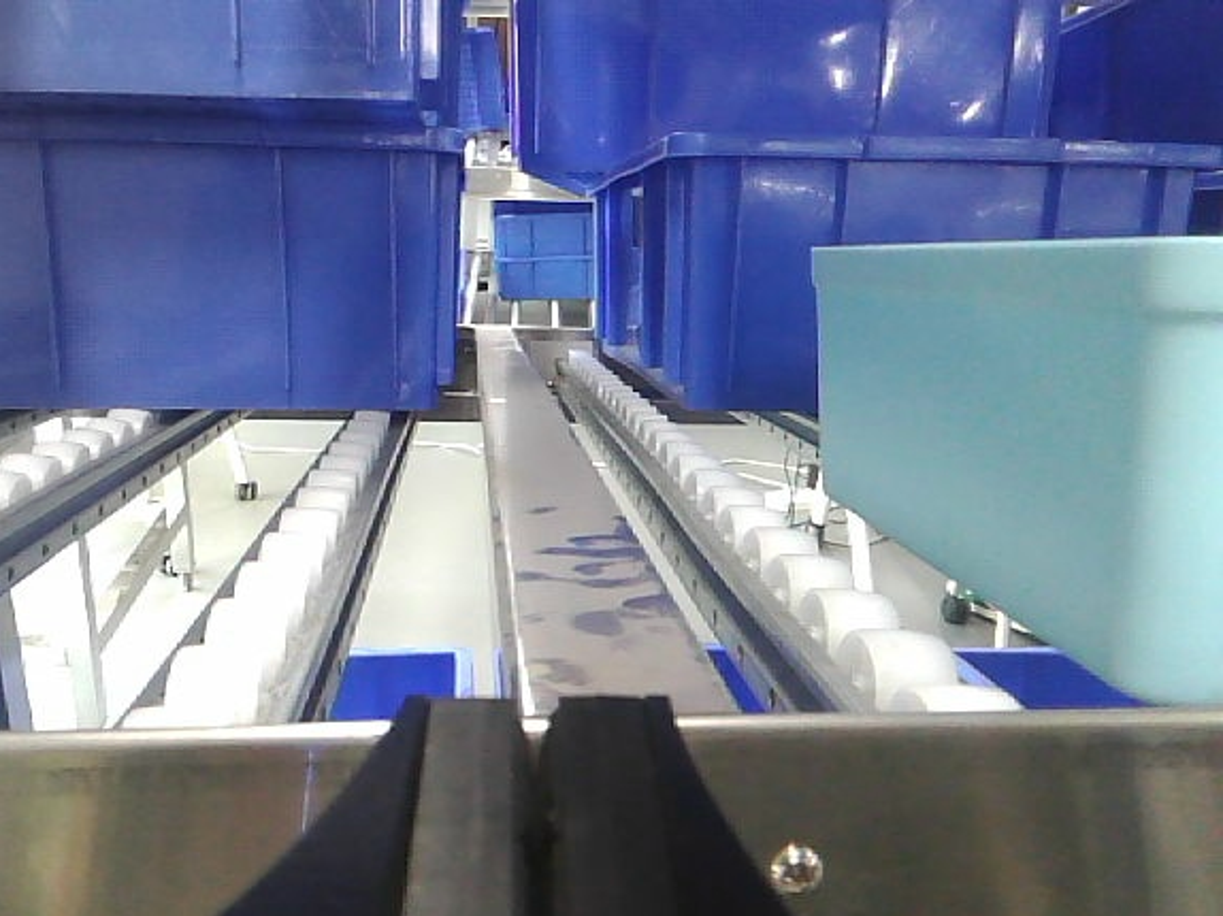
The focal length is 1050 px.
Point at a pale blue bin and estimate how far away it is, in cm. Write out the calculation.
Position in the image: (1034, 469)
Edges: (1018, 241), (1018, 620)
Span in the image = 620 − 241 = 379 px
Real span ≈ 10.7 cm
Depth = focal length × real span ÷ span in the image = 1050 × 10.7 ÷ 379 = 29.6 cm
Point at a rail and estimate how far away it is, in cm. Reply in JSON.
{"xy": [118, 853], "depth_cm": 17.7}
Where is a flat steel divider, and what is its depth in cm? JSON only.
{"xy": [561, 531], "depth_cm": 36.3}
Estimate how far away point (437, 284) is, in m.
0.668
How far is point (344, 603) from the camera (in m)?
0.387
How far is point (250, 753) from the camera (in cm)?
18.2
